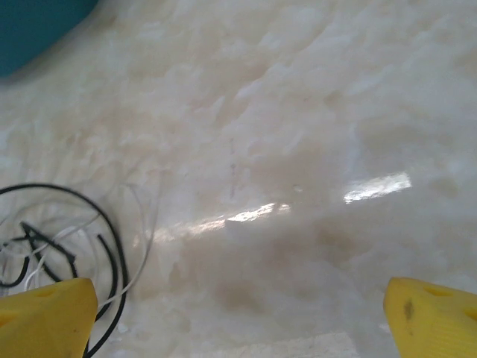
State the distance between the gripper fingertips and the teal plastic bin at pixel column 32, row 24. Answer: 21.0 centimetres
